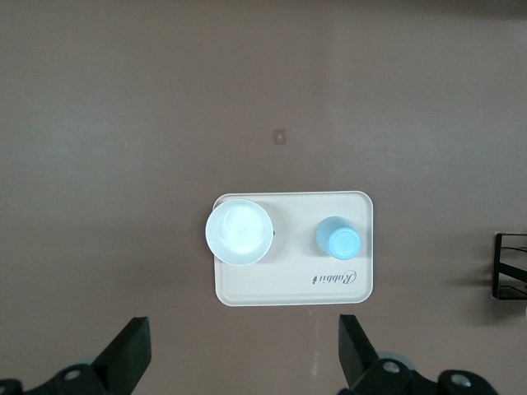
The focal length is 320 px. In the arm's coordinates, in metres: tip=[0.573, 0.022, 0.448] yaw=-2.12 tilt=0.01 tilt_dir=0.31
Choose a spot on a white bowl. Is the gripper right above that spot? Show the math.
White bowl: pixel (239, 230)
Spot straight below the gripper: (262, 217)
Error right in the picture ≈ -0.044 m
Error up in the picture ≈ -0.026 m
Picture right, in the arm's axes = (cos(yaw), sin(yaw)) = (cos(-2.12), sin(-2.12)) = (-0.522, -0.853)
Picture up, in the arm's axes = (-sin(yaw), cos(yaw)) = (0.853, -0.522)
Move = error right × picture right + error up × picture up = -0.044 × (-0.522, -0.853) + (-0.026) × (0.853, -0.522) = (0.001, 0.051) m
Target = tip + move = (0.573, 0.022) + (0.001, 0.051) = (0.574, 0.073) m
Distance to move = √(0.001² + 0.051²) = 0.051 m
Lined up (within 0.02 m)? 0.051 ≥ 0.02, so no
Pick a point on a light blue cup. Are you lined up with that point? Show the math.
Light blue cup: pixel (338, 238)
Spot straight below the gripper: (262, 217)
Error right in the picture ≈ 0.125 m
Error up in the picture ≈ -0.030 m
Picture right, in the arm's axes = (cos(yaw), sin(yaw)) = (cos(-2.12), sin(-2.12)) = (-0.522, -0.853)
Picture up, in the arm's axes = (-sin(yaw), cos(yaw)) = (0.853, -0.522)
Move = error right × picture right + error up × picture up = 0.125 × (-0.522, -0.853) + (-0.030) × (0.853, -0.522) = (-0.091, -0.091) m
Target = tip + move = (0.573, 0.022) + (-0.091, -0.091) = (0.482, -0.069) m
Distance to move = √((-0.091)² + (-0.091)²) = 0.129 m
Lined up (within 0.02 m)? 0.129 ≥ 0.02, so no
